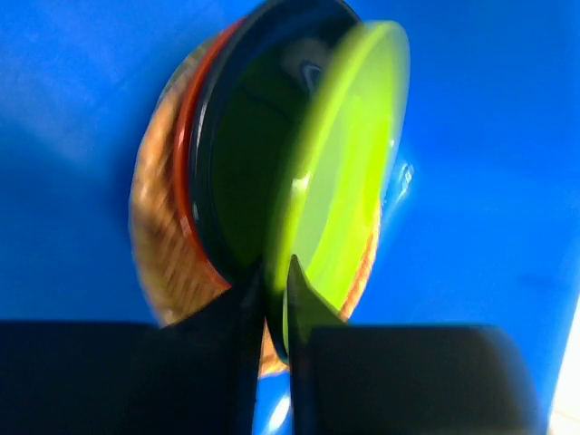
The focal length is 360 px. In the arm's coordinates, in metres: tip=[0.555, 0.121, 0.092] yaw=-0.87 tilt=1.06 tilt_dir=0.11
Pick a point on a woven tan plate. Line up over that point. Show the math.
Woven tan plate: pixel (154, 226)
Spot straight below the gripper: (195, 244)
Offset right in the image ≈ -0.040 m
Offset up in the image ≈ 0.014 m
Image right, in the arm's axes = (cos(yaw), sin(yaw)) = (cos(-0.87), sin(-0.87)) = (0.645, -0.764)
Image up, in the arm's axes = (-sin(yaw), cos(yaw)) = (0.764, 0.645)
Move = offset right × image right + offset up × image up = -0.040 × (0.645, -0.764) + 0.014 × (0.764, 0.645) = (-0.015, 0.040) m
New position = tip + move = (0.555, 0.121) + (-0.015, 0.040) = (0.540, 0.161) m
Distance to move = √((-0.015)² + 0.040²) = 0.043 m
Already lined up (within 0.02 m)? 0.043 ≥ 0.02, so no
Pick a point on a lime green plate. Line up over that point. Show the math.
Lime green plate: pixel (343, 181)
Spot straight below the gripper: (195, 244)
Offset right in the image ≈ 0.062 m
Offset up in the image ≈ 0.035 m
Image right, in the arm's axes = (cos(yaw), sin(yaw)) = (cos(-0.87), sin(-0.87)) = (0.645, -0.764)
Image up, in the arm's axes = (-sin(yaw), cos(yaw)) = (0.764, 0.645)
Move = offset right × image right + offset up × image up = 0.062 × (0.645, -0.764) + 0.035 × (0.764, 0.645) = (0.067, -0.025) m
New position = tip + move = (0.555, 0.121) + (0.067, -0.025) = (0.622, 0.096) m
Distance to move = √(0.067² + (-0.025)²) = 0.072 m
Already lined up (within 0.02 m)? 0.072 ≥ 0.02, so no
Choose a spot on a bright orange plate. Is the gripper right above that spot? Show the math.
Bright orange plate: pixel (186, 127)
Spot straight below the gripper: (195, 244)
Offset right in the image ≈ -0.033 m
Offset up in the image ≈ 0.053 m
Image right, in the arm's axes = (cos(yaw), sin(yaw)) = (cos(-0.87), sin(-0.87)) = (0.645, -0.764)
Image up, in the arm's axes = (-sin(yaw), cos(yaw)) = (0.764, 0.645)
Move = offset right × image right + offset up × image up = -0.033 × (0.645, -0.764) + 0.053 × (0.764, 0.645) = (0.019, 0.059) m
New position = tip + move = (0.555, 0.121) + (0.019, 0.059) = (0.574, 0.180) m
Distance to move = √(0.019² + 0.059²) = 0.062 m
Lined up (within 0.02 m)? 0.062 ≥ 0.02, so no
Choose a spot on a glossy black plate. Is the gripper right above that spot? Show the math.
Glossy black plate: pixel (240, 154)
Spot straight below the gripper: (195, 244)
Offset right in the image ≈ -0.007 m (as if seen from straight overhead; perspective puts the point's pixel right of the landing spot)
Offset up in the image ≈ 0.044 m
Image right, in the arm's axes = (cos(yaw), sin(yaw)) = (cos(-0.87), sin(-0.87)) = (0.645, -0.764)
Image up, in the arm's axes = (-sin(yaw), cos(yaw)) = (0.764, 0.645)
Move = offset right × image right + offset up × image up = -0.007 × (0.645, -0.764) + 0.044 × (0.764, 0.645) = (0.029, 0.034) m
New position = tip + move = (0.555, 0.121) + (0.029, 0.034) = (0.584, 0.155) m
Distance to move = √(0.029² + 0.034²) = 0.045 m
Lined up (within 0.02 m)? 0.045 ≥ 0.02, so no
